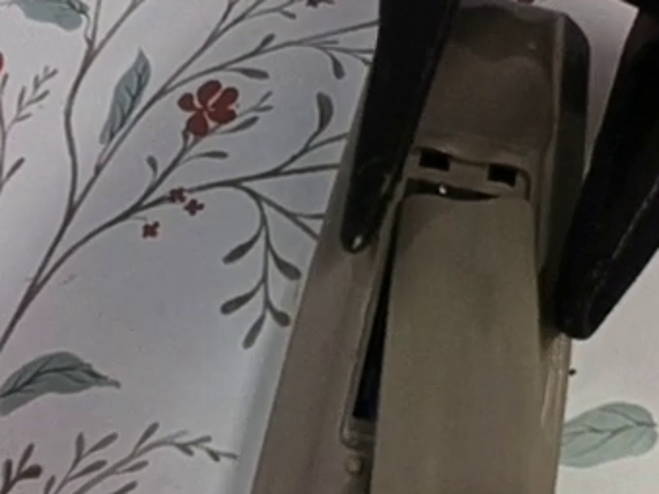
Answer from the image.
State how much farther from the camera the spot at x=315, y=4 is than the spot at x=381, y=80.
About 7.8 centimeters
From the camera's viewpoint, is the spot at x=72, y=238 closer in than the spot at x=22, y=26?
Yes
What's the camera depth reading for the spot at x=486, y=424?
About 9.0 centimeters
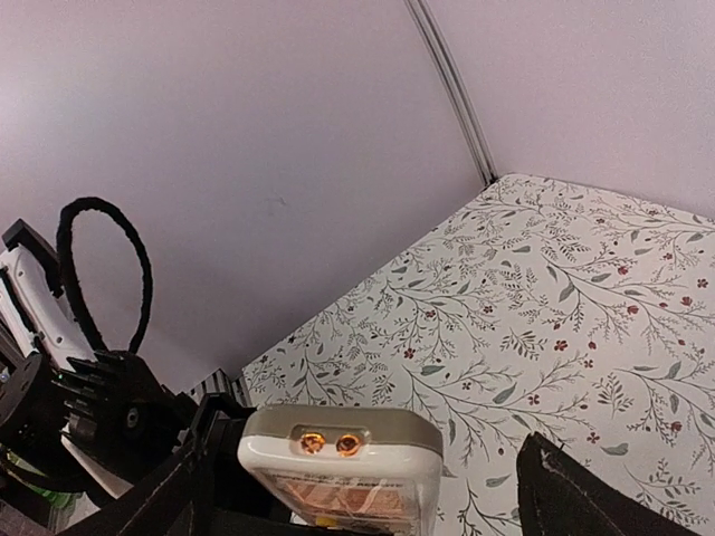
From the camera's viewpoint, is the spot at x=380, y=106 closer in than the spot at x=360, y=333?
No
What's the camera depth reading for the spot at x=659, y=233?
About 43.9 centimeters
